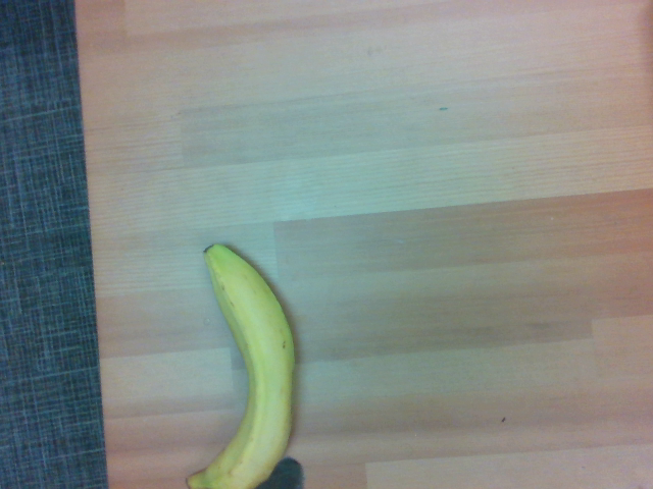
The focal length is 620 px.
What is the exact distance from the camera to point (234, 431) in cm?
44.0

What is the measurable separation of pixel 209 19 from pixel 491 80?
0.210 m

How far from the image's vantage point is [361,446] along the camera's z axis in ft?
1.415

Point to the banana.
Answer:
[257, 377]

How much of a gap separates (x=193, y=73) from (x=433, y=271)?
0.742 feet

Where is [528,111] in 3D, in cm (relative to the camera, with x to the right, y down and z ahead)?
(14.2, -9.5, 44.1)

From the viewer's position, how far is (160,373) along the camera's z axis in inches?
17.49

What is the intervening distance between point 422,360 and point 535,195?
140 millimetres

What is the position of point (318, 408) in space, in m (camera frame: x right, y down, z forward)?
(-0.006, 0.115, 0.434)

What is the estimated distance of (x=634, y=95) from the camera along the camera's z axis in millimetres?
434

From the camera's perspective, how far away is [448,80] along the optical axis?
44.0 cm

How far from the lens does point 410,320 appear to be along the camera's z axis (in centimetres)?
43.4

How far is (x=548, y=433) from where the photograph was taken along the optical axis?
426mm

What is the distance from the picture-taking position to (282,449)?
1.378 feet

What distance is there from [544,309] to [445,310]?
0.068 meters
